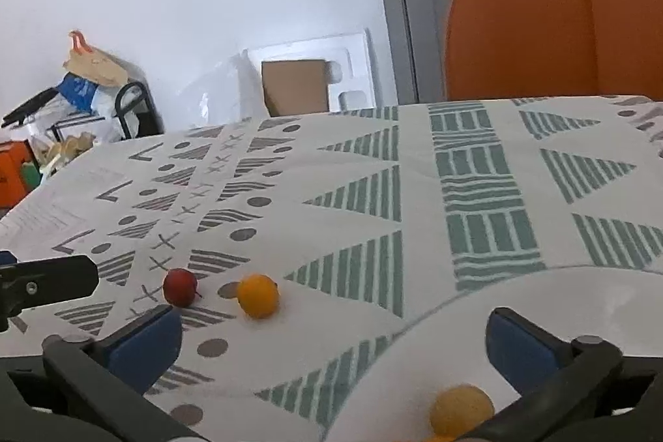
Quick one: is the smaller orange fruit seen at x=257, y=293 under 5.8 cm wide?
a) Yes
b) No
a

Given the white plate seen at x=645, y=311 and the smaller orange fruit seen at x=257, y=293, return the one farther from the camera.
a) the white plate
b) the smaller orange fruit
b

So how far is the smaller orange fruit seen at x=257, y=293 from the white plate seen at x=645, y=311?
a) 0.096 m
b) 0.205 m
b

